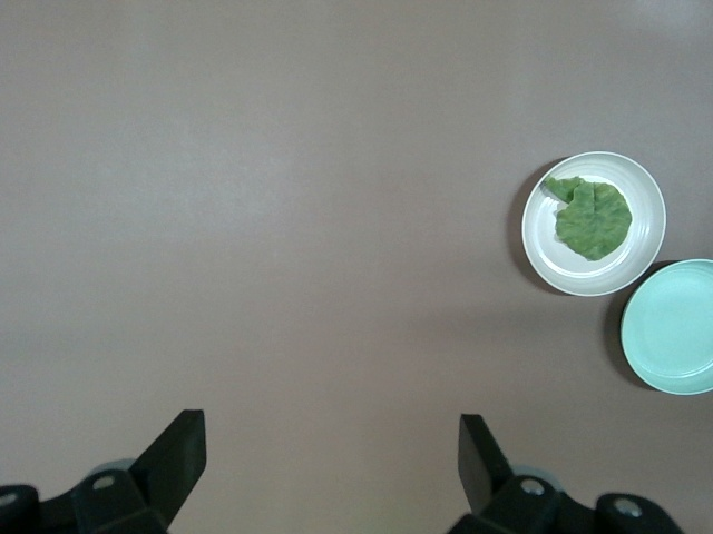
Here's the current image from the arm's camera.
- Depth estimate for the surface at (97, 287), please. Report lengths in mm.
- The depth is 618 mm.
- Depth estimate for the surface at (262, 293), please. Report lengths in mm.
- The depth is 621 mm.
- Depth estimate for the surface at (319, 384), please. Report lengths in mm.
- The depth is 639 mm.
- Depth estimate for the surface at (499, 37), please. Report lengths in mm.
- The depth is 578 mm.
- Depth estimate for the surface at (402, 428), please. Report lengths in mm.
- The depth is 649 mm.
